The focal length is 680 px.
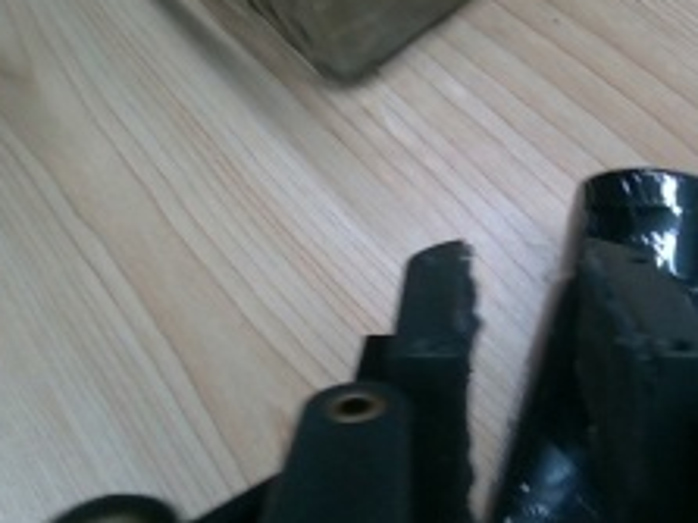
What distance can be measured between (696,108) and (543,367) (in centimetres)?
10.2

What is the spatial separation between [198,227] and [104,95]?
6.0 cm

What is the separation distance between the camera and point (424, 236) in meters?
0.173

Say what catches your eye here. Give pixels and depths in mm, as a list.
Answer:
- round black cap [665, 217]: 109 mm

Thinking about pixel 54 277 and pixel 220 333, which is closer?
pixel 220 333

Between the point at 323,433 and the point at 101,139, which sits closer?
the point at 323,433

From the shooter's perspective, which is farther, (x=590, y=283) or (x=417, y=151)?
(x=417, y=151)

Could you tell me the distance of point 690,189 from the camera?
110 millimetres

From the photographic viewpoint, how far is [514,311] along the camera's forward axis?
0.159 meters

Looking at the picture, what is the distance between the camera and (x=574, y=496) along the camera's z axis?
9.2cm

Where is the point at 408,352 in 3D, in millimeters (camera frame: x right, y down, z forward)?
(7, 10, 76)

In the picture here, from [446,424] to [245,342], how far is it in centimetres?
10.4

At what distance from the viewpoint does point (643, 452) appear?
0.230ft

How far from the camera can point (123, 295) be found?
7.45 inches

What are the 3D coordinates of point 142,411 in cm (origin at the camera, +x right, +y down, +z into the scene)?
(-4.8, 3.6, 17.4)

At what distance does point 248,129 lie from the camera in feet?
0.659

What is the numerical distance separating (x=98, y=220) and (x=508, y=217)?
0.113 meters

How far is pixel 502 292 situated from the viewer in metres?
0.161
